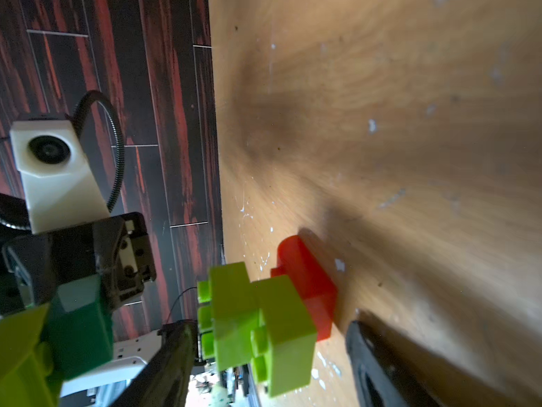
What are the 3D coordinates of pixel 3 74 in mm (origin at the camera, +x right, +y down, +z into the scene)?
(-606, -271, 512)

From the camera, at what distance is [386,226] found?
3.02 inches

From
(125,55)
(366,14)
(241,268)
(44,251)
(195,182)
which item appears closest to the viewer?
(366,14)

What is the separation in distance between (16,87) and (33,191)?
613 millimetres

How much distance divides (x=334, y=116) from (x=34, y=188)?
0.658 feet

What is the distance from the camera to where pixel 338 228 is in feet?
0.336

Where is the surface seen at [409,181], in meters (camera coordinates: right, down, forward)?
(0.039, -0.006, 0.067)

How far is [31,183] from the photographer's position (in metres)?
0.156

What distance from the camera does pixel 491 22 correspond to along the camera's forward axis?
1.83 inches

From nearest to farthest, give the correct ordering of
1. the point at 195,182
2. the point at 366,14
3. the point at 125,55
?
the point at 366,14 < the point at 125,55 < the point at 195,182

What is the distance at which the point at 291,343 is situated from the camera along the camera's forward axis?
85mm

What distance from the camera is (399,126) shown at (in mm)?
68

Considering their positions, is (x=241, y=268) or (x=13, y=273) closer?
(x=241, y=268)

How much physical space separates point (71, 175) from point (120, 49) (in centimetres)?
56.7

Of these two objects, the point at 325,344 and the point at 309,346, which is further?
the point at 325,344

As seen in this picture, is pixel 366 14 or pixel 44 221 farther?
pixel 44 221

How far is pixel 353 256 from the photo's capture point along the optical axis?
94 mm

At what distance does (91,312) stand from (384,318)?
0.121 metres

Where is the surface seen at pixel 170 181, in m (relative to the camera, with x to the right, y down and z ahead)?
(-0.303, -0.062, 0.695)

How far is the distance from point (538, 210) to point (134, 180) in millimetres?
766

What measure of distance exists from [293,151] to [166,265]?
76.4cm

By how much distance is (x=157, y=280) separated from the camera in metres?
0.782

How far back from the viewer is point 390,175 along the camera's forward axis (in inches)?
2.87
